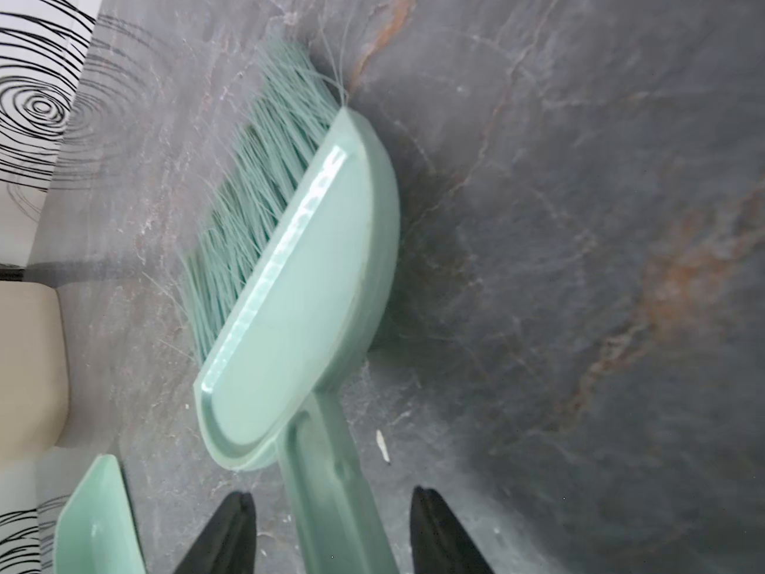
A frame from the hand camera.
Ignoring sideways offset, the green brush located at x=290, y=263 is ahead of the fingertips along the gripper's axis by 68mm.
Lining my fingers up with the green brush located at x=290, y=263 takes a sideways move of 12mm left.
